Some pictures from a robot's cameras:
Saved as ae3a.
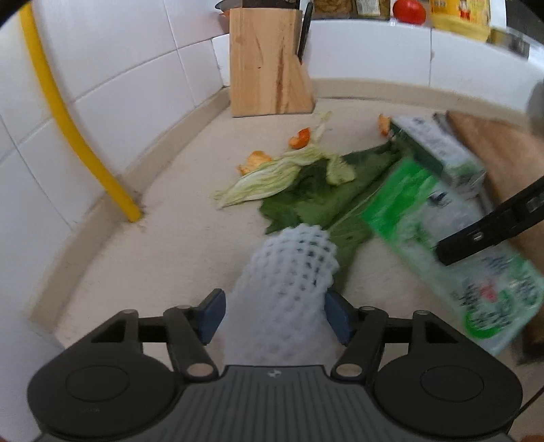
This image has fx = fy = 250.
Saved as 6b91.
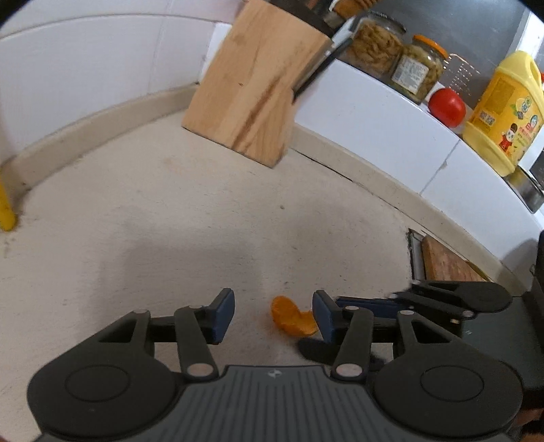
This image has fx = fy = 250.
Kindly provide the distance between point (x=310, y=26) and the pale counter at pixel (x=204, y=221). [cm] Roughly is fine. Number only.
24
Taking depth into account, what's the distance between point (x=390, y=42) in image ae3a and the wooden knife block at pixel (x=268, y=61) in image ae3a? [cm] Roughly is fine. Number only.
24
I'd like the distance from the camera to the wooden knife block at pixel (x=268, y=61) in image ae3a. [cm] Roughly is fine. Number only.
34
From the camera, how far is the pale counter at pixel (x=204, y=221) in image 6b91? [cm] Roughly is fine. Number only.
23
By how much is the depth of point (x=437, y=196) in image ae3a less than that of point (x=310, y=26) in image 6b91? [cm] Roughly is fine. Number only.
4
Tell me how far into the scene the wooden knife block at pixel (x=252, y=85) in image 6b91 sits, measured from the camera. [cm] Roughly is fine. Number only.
27
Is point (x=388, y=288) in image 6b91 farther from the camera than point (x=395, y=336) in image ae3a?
yes
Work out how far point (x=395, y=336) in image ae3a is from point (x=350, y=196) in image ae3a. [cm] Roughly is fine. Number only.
16
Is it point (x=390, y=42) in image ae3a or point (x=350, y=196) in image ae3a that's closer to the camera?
point (x=350, y=196) in image ae3a
